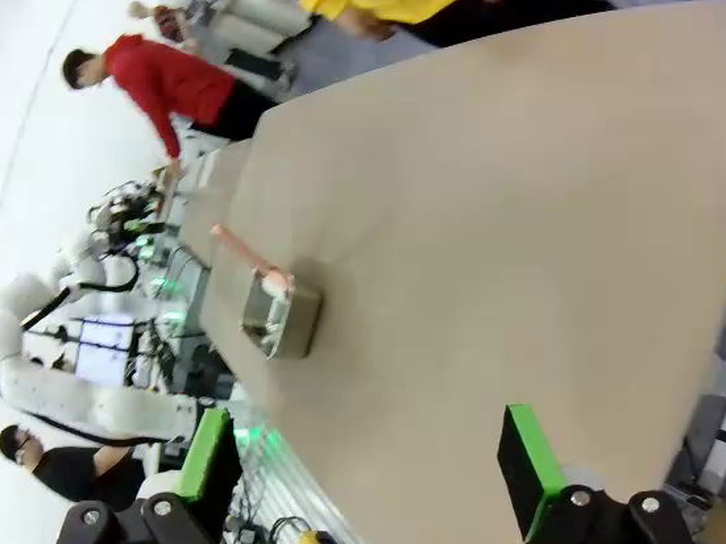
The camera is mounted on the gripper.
**Can you tell how far the point at 465,228 is from the camera, in meters? Leave out the unit.**
0.480

**Can you tell how far the point at 478,189 is from the camera, in meters? Leave out the unit.**
0.478

**Can you tell how far the point at 655,270 is from the camera, in meters? Leave out the unit.**
0.299

